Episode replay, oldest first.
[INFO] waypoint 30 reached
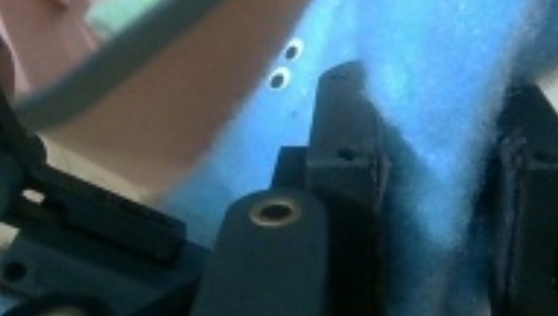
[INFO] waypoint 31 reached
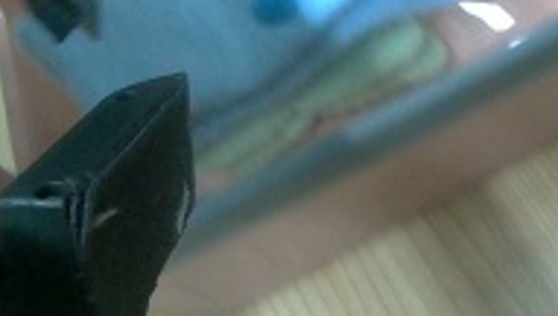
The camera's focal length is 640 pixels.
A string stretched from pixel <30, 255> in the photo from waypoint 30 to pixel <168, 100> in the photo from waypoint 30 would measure 0.162 m.
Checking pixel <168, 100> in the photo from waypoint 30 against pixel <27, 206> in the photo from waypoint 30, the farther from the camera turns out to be pixel <168, 100> in the photo from waypoint 30.
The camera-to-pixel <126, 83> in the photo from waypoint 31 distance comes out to 0.177 m.
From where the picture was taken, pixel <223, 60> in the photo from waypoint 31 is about 0.178 m away.
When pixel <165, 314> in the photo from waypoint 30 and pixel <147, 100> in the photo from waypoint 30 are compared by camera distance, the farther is pixel <147, 100> in the photo from waypoint 30.
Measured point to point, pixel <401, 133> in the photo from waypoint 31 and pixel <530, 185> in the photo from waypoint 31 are 0.091 m apart.
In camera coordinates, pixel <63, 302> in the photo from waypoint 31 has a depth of 0.068 m.
